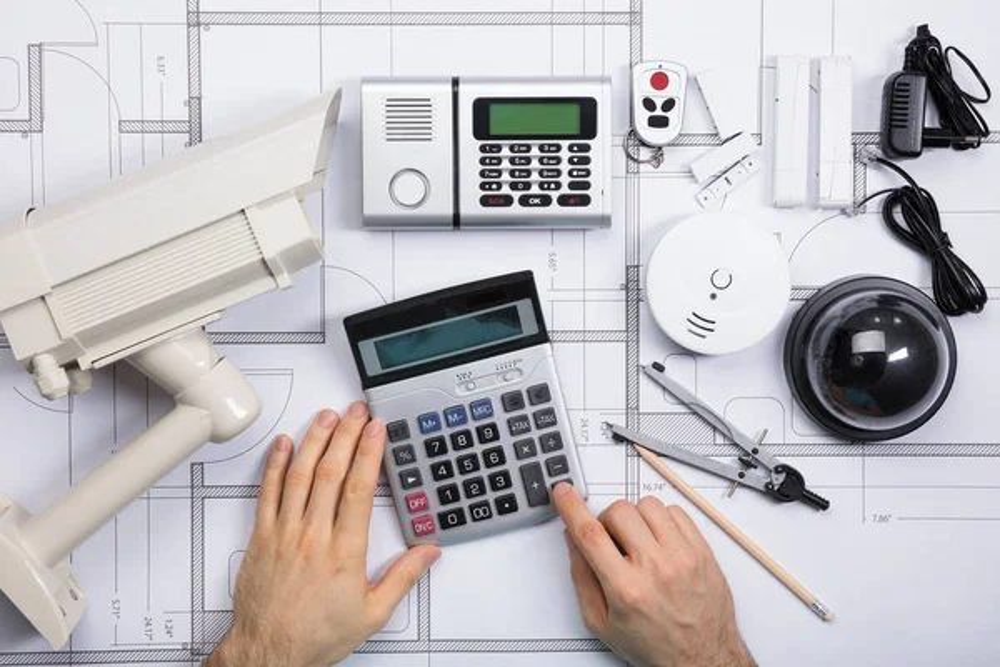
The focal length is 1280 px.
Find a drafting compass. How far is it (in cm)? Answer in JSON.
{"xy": [750, 462], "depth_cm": 87.8}
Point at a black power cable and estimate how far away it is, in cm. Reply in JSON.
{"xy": [930, 244], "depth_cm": 86.6}
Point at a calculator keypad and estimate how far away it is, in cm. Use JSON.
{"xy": [479, 461], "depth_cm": 85.5}
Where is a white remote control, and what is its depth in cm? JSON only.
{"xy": [659, 100], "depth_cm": 85.9}
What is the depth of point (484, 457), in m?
0.855
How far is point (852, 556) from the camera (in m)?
0.884
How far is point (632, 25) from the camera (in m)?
0.876
